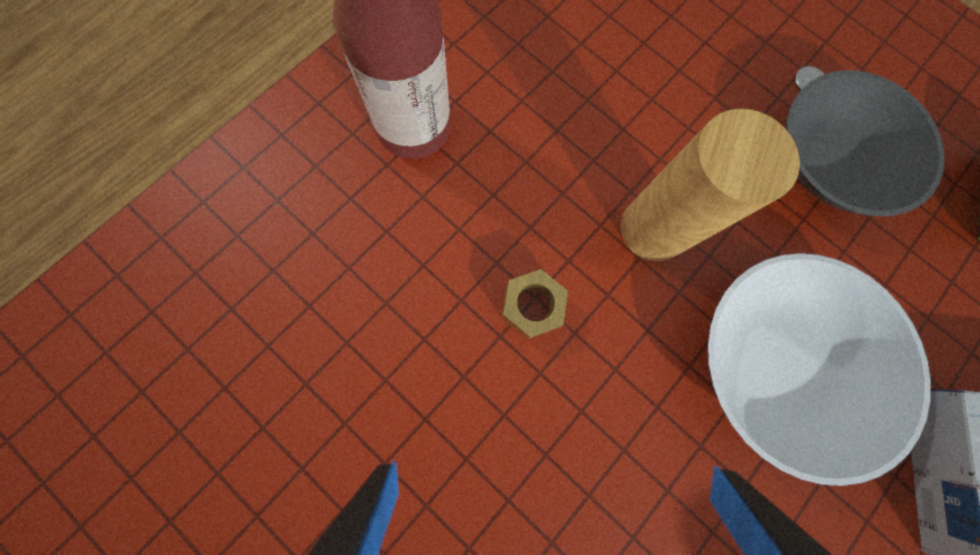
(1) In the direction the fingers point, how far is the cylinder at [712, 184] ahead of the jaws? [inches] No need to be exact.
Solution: about 4 in
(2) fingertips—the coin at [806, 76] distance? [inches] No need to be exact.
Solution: about 13 in
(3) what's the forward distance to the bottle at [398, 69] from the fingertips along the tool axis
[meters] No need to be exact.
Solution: about 0.12 m
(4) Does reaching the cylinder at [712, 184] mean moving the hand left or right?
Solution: right
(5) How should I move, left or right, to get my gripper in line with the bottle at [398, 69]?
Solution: left
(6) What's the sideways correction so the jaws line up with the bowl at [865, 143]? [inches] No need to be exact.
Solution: 9 in right
